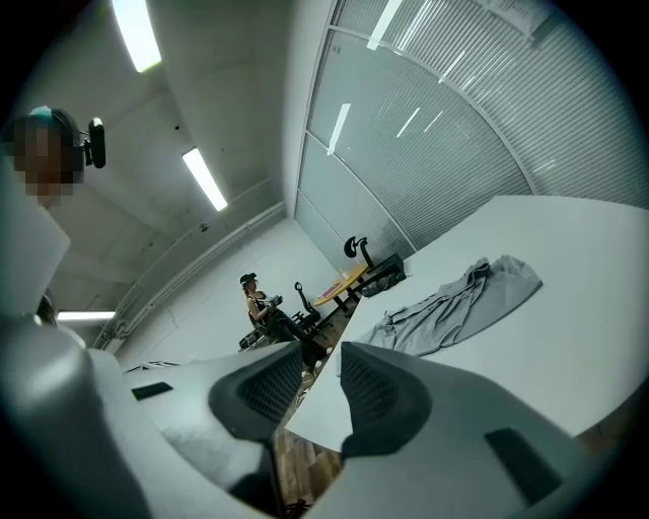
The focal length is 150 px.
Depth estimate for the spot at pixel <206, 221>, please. 2.25m
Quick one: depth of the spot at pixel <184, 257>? 2.75m
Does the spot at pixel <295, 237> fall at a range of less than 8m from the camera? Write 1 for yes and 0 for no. 1
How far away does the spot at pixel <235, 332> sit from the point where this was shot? 2.67m
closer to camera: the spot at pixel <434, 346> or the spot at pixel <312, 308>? the spot at pixel <434, 346>
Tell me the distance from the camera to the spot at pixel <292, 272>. 3.15m
